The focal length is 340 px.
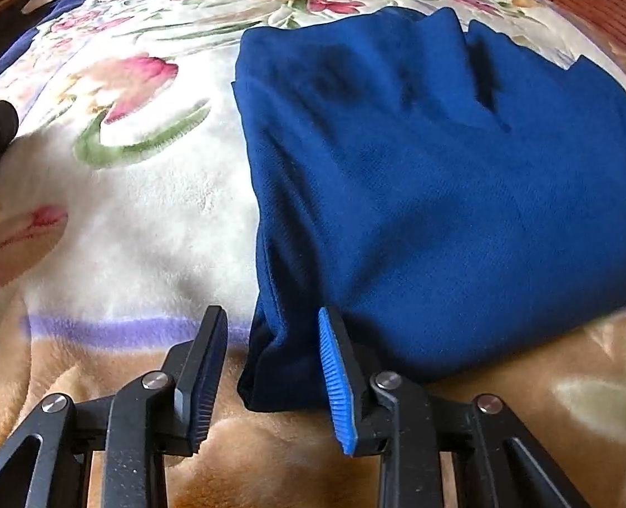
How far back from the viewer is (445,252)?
13.0 cm

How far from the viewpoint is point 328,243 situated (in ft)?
0.443

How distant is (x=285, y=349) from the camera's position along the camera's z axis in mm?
113

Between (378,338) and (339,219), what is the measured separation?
2.00 inches

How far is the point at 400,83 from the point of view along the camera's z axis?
0.707 feet

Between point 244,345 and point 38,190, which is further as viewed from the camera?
point 38,190

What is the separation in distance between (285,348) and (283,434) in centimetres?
3.0

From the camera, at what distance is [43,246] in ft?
0.461

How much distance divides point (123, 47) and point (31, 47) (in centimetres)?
29.7

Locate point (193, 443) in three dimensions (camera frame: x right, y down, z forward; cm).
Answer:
(-2.4, 4.1, 6.2)

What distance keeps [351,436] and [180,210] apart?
0.452 feet

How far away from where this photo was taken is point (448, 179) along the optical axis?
0.150 metres

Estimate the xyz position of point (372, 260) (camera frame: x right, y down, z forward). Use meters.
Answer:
(0.023, 0.003, 0.130)

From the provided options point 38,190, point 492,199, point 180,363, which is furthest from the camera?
point 38,190

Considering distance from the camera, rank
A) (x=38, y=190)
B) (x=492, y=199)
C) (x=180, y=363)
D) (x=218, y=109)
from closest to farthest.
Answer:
(x=180, y=363) < (x=492, y=199) < (x=38, y=190) < (x=218, y=109)

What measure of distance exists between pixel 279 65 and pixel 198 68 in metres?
0.106

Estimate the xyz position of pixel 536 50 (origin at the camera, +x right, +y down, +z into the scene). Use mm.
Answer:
(377, -315, 396)

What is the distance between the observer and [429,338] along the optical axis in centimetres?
11.6

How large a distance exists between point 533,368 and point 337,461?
89 mm

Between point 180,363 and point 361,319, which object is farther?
point 361,319

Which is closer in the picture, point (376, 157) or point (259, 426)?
point (259, 426)

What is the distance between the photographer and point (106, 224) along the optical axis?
15.4 centimetres

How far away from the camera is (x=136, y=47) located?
0.298 m
